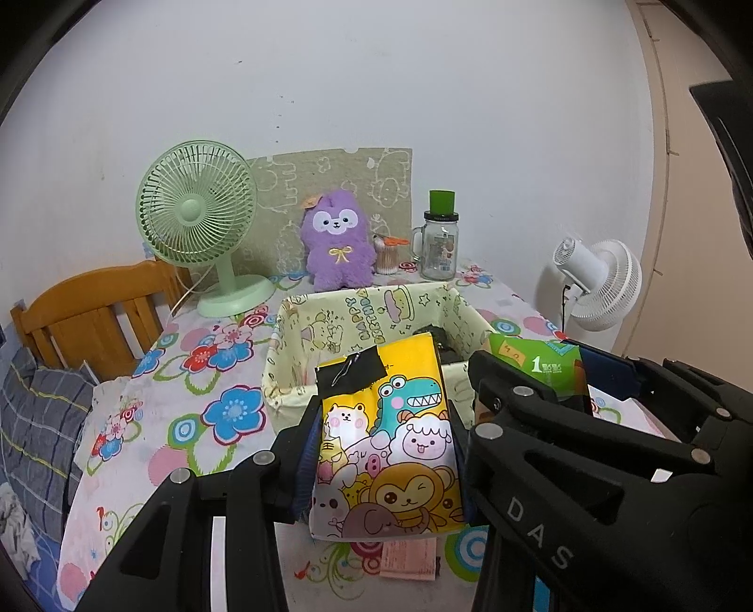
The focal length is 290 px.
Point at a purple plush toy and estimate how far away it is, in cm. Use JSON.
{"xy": [335, 228], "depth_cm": 53.9}
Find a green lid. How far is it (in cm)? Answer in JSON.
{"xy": [440, 198], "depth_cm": 51.9}
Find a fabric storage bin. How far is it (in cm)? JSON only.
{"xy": [317, 328], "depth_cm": 32.9}
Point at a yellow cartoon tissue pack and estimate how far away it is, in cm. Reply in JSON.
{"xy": [385, 481], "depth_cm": 8.2}
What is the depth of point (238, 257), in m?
0.62
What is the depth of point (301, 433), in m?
0.09
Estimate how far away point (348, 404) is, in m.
0.10
